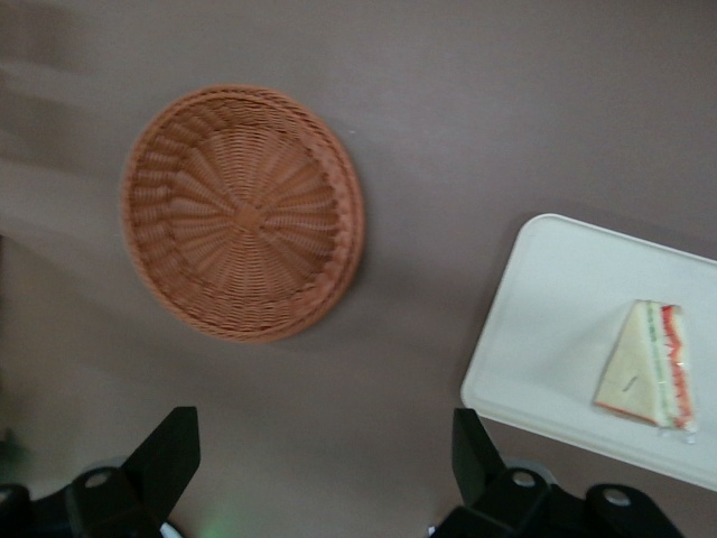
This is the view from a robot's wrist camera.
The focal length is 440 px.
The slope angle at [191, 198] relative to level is 2°.
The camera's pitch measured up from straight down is 14°.
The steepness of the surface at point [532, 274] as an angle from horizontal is 1°.
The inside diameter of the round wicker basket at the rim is 27.4 centimetres.
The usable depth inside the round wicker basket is 4.6 centimetres.
